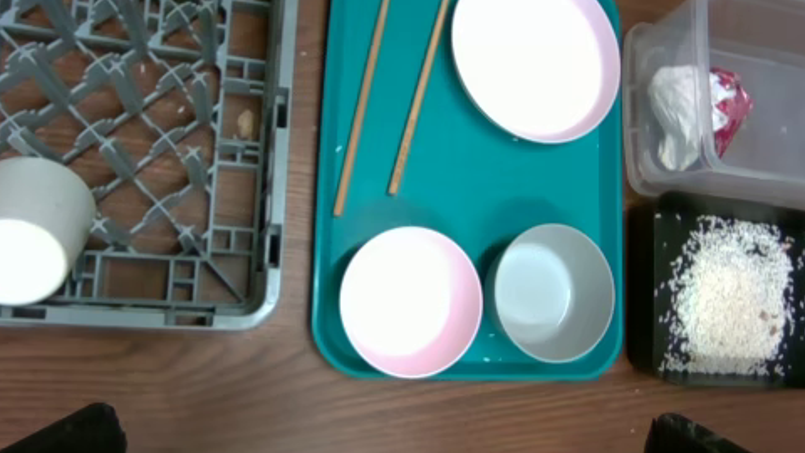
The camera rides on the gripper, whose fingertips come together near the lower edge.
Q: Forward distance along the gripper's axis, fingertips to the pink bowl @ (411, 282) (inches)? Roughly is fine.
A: 13
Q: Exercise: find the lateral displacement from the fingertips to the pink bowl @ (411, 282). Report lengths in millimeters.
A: right by 21
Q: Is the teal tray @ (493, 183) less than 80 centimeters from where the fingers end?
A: Yes.
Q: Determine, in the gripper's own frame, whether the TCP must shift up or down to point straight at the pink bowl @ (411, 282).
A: down
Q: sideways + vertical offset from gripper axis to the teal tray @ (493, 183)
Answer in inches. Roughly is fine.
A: right by 4 and down by 4
